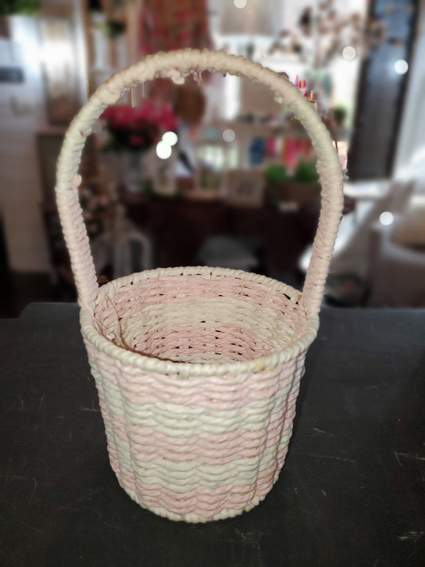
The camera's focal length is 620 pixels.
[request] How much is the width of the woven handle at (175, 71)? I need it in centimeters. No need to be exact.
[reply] 21 cm
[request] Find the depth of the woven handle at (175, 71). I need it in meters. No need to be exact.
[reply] 0.46 m
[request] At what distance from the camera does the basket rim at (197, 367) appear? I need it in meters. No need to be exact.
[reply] 0.43 m
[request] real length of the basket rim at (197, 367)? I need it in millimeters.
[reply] 171 mm
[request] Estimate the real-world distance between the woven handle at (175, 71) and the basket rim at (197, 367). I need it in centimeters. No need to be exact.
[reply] 22 cm
